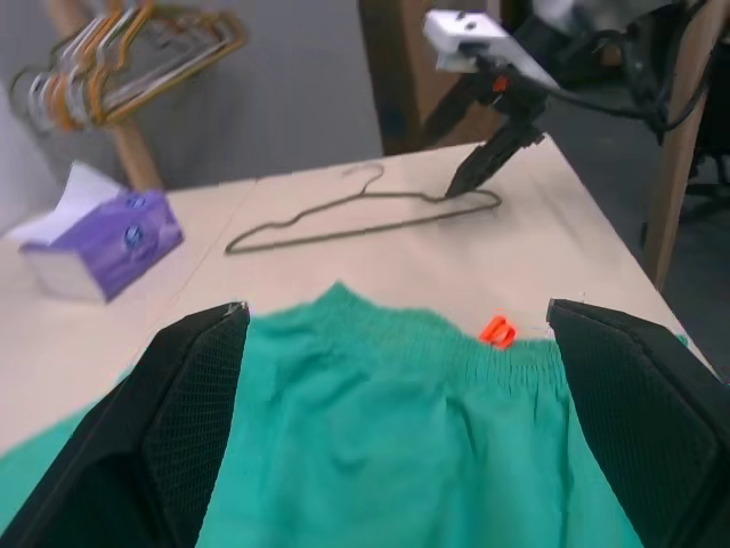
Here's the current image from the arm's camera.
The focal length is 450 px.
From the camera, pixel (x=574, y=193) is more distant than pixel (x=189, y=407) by 33.7 cm.
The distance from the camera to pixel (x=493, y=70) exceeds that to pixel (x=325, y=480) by 9.1 cm.
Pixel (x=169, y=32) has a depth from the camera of 64.8 cm.
